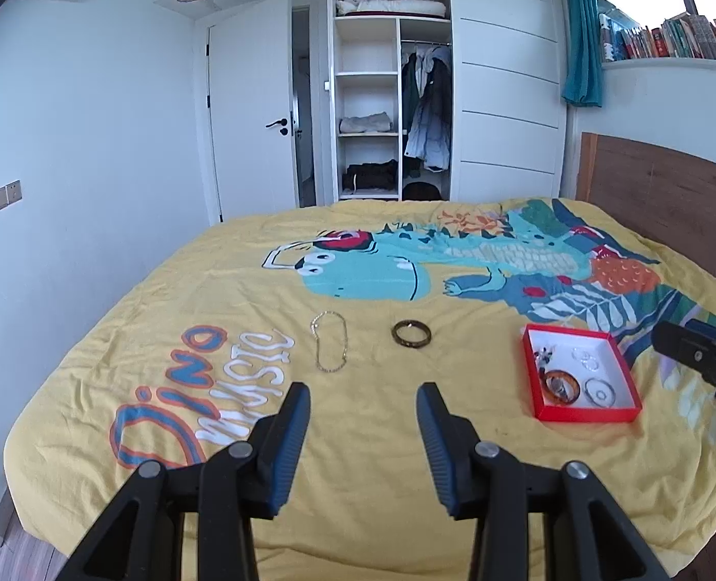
The bedspread near [369, 281] is how far from the camera? Round it.

The distance between the camera and the bedspread near [369, 281] comes out to 78 cm.

The open wardrobe near [394, 117] is how far from the camera? Round it.

The distance between the camera and the open wardrobe near [394, 117] comes out to 173 cm.

The red box near [533, 373] is how far from the camera? Round it.

The distance between the camera and the red box near [533, 373] comes out to 45 cm.

The door near [253, 117] is how far from the camera? Round it.

The distance between the camera and the door near [253, 117] comes out to 185 cm.

Pixel [397, 389] is how far from the camera? Round it.

The distance between the camera and pixel [397, 389] comes out to 47 cm.

Pixel [593, 241] is how far from the camera? Round it.

The distance between the camera and pixel [593, 241] comes out to 87 cm.

